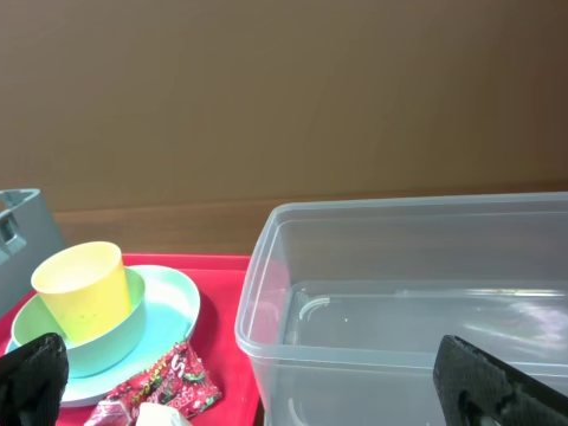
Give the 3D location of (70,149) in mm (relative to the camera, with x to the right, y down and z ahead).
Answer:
(-370, -110, 632)

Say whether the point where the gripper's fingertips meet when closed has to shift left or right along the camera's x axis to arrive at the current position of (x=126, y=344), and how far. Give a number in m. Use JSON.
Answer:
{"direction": "left", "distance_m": 0.129}

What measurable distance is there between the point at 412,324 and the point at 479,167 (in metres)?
0.350

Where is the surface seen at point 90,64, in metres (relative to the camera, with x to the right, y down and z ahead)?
(-0.298, -0.229, 0.564)

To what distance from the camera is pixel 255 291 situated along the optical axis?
254 mm

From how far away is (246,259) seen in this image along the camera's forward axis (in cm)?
44.9

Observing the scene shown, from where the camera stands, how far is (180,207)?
25.21 inches

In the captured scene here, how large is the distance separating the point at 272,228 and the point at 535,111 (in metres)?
0.452

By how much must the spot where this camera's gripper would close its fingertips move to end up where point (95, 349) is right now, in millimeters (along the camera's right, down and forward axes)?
(-145, 77, 204)

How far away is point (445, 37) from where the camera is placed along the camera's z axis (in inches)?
20.60

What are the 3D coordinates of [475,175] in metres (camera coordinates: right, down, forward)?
(0.288, -0.057, 0.607)

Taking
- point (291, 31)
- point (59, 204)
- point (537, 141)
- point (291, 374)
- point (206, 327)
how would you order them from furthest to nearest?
point (59, 204) → point (537, 141) → point (291, 31) → point (206, 327) → point (291, 374)

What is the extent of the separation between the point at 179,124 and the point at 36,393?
56.3 centimetres

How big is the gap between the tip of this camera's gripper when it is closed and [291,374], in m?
0.138

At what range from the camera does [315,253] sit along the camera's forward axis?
0.389m

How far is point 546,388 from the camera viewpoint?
7.1 centimetres

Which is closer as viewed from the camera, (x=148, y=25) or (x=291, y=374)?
(x=291, y=374)

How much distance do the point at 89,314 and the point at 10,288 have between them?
0.618 feet

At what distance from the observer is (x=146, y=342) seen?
34.7cm

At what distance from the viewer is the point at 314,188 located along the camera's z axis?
63.6cm

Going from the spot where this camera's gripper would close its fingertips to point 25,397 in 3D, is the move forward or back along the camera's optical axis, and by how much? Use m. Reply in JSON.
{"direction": "back", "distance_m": 0.020}

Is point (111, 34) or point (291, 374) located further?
point (111, 34)

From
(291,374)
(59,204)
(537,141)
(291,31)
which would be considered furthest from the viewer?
(59,204)

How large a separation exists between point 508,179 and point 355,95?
0.266m

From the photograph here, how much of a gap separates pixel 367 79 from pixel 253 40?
170 mm

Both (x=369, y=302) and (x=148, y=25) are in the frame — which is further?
(x=148, y=25)

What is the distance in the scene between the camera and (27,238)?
1.441 feet
